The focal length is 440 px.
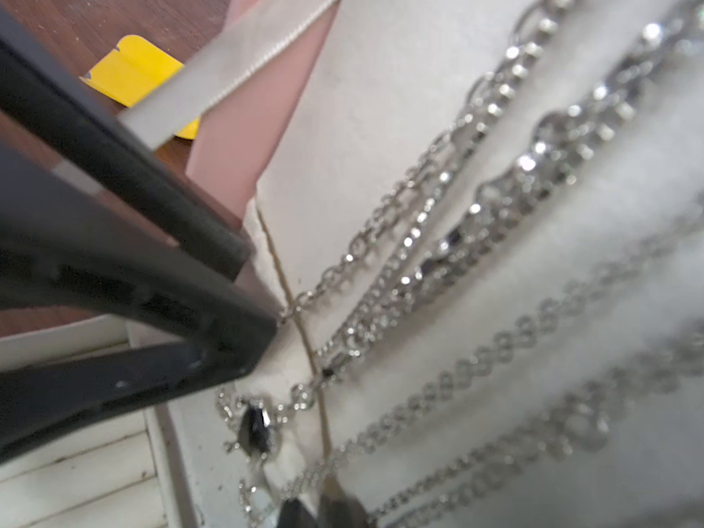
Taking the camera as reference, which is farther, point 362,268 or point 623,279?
point 362,268

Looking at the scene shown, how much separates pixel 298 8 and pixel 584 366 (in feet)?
0.260

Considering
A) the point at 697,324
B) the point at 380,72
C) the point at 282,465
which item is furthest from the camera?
the point at 282,465

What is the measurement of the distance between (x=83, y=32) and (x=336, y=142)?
1.236ft

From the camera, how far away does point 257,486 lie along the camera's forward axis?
0.115 m

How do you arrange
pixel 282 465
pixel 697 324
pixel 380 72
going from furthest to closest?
pixel 282 465
pixel 380 72
pixel 697 324

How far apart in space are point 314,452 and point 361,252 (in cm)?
4.6

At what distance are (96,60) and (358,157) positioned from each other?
34.7cm

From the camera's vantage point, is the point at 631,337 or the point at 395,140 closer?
the point at 631,337

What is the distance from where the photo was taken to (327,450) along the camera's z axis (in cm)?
10.3

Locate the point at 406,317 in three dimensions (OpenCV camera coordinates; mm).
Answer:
(10, 9, 86)

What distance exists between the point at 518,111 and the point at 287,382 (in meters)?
0.077

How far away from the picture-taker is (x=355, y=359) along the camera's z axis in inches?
3.78

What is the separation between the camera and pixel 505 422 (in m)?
0.077

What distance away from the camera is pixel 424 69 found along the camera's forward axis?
0.075 meters

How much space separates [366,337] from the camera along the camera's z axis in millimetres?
93

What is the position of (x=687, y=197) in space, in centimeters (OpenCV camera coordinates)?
(3.7, -0.7, 5.5)

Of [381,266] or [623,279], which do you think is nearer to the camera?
[623,279]

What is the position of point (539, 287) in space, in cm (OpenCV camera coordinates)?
(2.6, 0.3, 6.8)

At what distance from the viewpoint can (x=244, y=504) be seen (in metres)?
0.120

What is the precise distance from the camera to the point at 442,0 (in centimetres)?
7.1

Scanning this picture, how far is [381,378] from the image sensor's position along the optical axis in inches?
3.62

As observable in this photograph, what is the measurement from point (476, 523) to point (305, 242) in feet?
0.210
